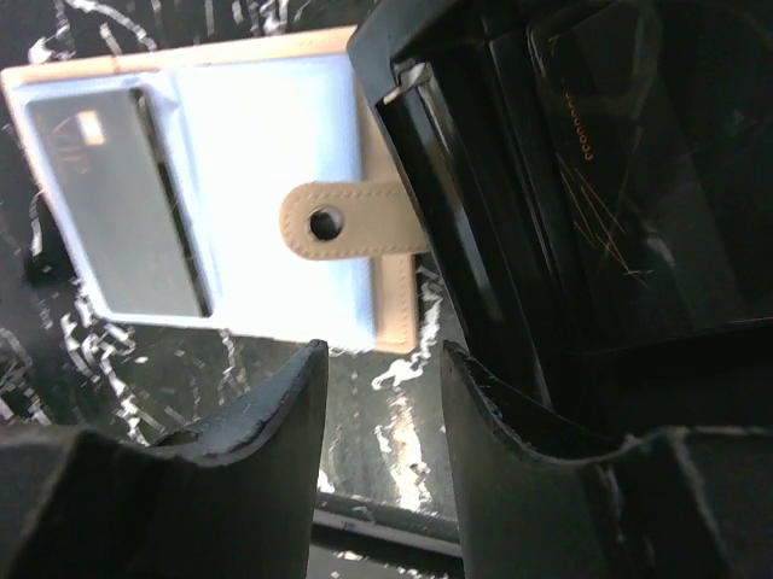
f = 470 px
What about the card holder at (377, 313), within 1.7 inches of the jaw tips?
Yes.
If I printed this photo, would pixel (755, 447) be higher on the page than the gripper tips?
No.
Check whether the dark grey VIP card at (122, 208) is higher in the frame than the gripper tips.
Yes.
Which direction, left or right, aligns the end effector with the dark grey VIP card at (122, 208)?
Left.
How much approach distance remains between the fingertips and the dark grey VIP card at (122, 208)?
Roughly 5.6 centimetres.
